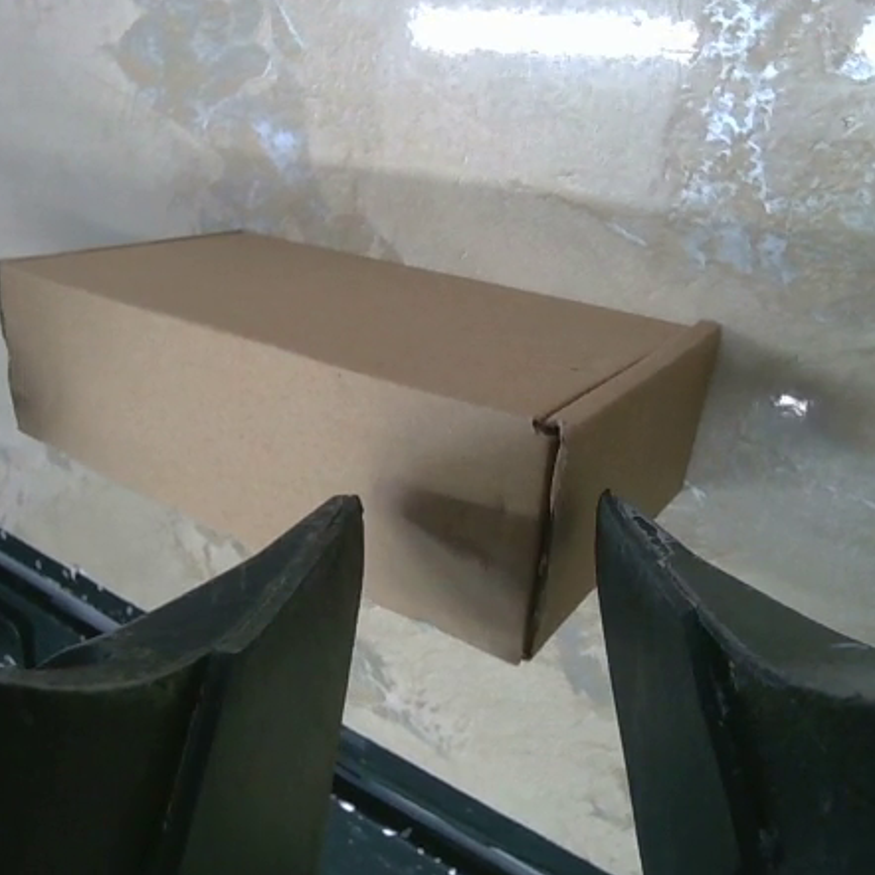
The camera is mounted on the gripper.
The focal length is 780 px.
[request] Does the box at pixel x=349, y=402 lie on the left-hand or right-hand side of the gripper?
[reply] Left
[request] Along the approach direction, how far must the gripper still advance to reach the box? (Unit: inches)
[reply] Around 0.7 in
